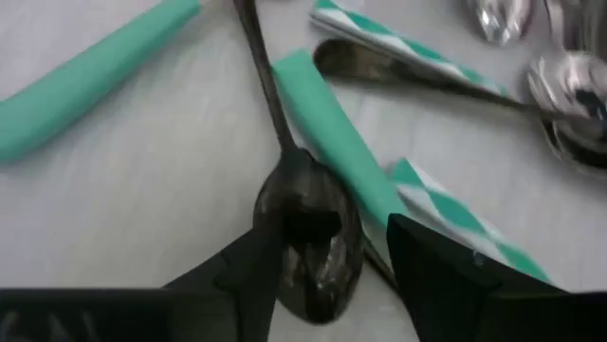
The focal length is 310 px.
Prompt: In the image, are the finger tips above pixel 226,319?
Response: Yes.

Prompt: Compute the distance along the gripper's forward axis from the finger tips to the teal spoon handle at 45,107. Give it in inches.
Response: ~1.1 in.

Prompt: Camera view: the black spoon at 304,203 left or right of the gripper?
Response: Left.

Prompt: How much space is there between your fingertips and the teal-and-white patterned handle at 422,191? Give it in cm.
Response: ~4.8 cm.

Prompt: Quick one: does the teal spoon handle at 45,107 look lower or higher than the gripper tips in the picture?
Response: Higher.

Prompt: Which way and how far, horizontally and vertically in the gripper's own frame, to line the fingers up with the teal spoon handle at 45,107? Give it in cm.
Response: 11.5 cm to the left / 3.7 cm up.

